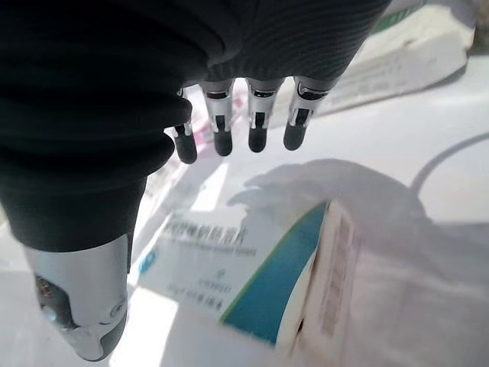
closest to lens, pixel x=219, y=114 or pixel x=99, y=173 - Pixel x=99, y=173.
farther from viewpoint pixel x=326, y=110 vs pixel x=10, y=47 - Pixel x=326, y=110.
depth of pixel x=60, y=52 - 0.040 metres.
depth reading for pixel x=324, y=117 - 0.219 metres.
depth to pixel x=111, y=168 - 0.054 metres.
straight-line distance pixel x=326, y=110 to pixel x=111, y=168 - 0.209 metres.
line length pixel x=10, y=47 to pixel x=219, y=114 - 0.081 metres.
